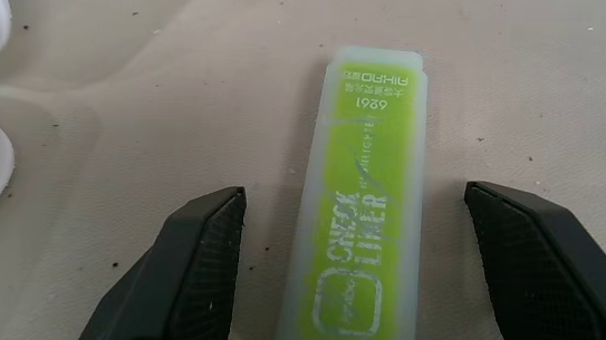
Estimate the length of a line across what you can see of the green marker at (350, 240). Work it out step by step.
Real size ≈ 2.4 cm
Edge pixels: (295, 238), (419, 244)
Size in the image = √((419 − 295)² + (244 − 238)²) = 124 px
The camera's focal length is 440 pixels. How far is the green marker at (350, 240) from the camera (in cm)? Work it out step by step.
Depth = focal length × real size / size in the image = 440 × 2.4 / 124 = 8.5 cm
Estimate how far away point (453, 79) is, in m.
0.122
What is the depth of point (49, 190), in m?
0.107
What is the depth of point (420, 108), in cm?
10.4
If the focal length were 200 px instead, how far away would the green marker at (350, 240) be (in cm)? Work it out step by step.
Depth = focal length × real size / size in the image = 200 × 2.4 / 124 = 3.9 cm
